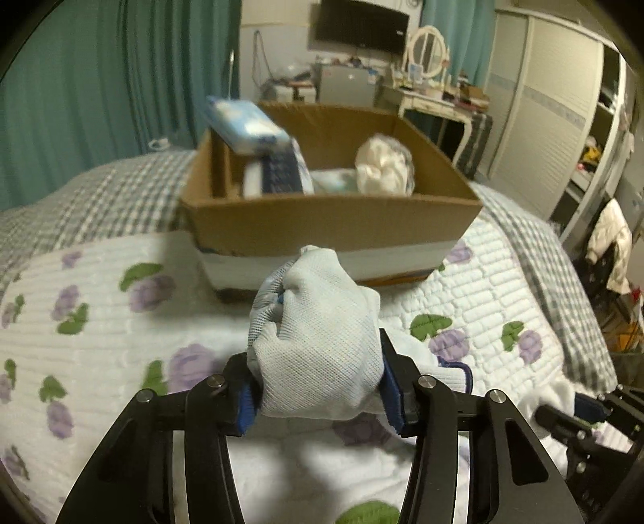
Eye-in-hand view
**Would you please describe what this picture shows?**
A black gripper holds a bunched white knit item above a bed with a floral quilt, with an open box of items behind it and a dressing table, a wall-mounted screen and a wardrobe in the background.

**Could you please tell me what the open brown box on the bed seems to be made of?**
Cardboard

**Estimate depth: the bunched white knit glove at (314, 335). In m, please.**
About 0.08 m.

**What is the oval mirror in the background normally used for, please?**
It is normally used for looking at one's reflection, such as when grooming or putting on makeup.

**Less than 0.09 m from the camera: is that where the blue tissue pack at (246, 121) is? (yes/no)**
No.

